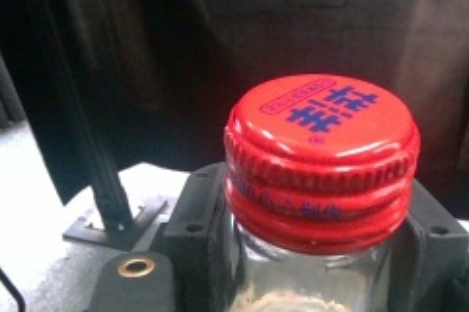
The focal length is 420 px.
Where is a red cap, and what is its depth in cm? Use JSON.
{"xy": [320, 131], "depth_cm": 7.3}
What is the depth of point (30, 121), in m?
1.28
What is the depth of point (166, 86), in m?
1.41
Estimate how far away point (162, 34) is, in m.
1.29
